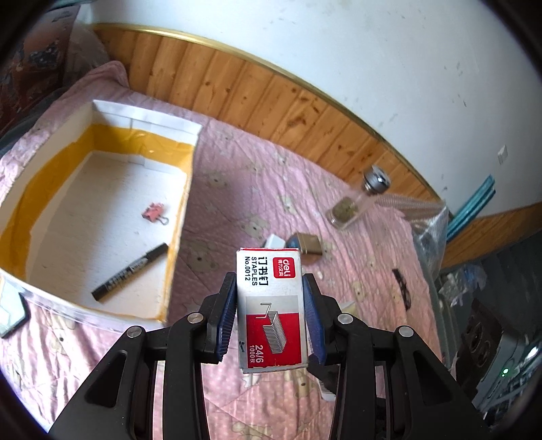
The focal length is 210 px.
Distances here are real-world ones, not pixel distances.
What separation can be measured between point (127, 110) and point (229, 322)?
35.3cm

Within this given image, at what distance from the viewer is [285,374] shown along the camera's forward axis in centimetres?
25.2

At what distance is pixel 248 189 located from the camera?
1.484ft

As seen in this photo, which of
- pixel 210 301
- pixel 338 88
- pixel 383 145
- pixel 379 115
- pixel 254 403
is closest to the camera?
pixel 210 301

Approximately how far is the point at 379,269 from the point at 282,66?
0.635m

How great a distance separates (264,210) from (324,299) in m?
0.353

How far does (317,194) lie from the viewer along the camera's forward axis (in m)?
0.589

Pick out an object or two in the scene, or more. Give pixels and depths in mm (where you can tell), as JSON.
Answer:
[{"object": "white cardboard box", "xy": [185, 203]}, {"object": "black marker", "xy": [130, 272], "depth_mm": 226}, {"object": "pink binder clip", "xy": [155, 213], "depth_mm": 297}]

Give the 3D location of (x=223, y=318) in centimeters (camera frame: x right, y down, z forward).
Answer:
(-1.9, 3.9, 8.0)

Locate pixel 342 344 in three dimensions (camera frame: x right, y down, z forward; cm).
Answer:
(2.9, 4.7, 6.8)

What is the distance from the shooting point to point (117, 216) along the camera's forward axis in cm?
26.7

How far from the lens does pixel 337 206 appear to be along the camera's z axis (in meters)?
0.527

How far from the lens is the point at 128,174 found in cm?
31.6

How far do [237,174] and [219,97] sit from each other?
0.280 meters

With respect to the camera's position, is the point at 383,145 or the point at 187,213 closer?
the point at 187,213

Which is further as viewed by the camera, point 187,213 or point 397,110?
point 397,110

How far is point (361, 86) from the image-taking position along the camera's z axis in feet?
1.564

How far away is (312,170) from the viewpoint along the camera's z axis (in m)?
0.656
